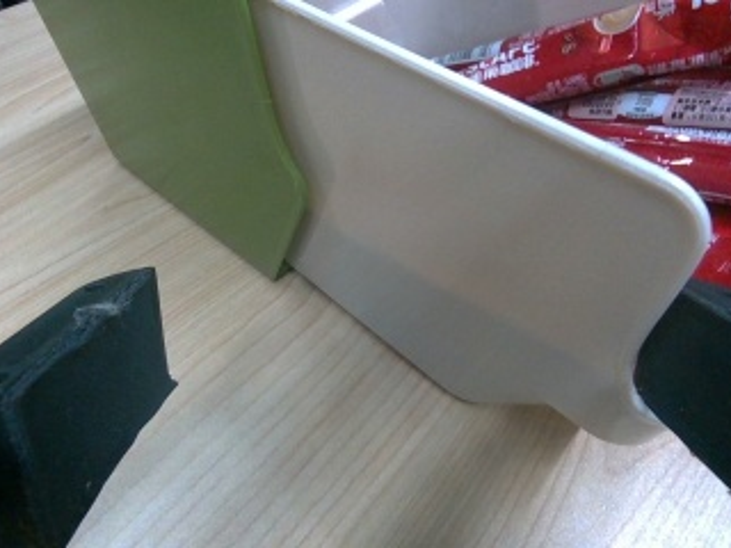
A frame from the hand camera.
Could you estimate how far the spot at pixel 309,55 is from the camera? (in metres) 0.093 metres
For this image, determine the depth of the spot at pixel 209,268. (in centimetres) 20.6 centimetres
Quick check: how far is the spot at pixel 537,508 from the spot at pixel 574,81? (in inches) 5.3 inches
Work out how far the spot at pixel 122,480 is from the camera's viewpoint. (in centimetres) 15.6 centimetres
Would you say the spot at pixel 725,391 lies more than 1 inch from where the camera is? yes
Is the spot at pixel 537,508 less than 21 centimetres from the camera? yes
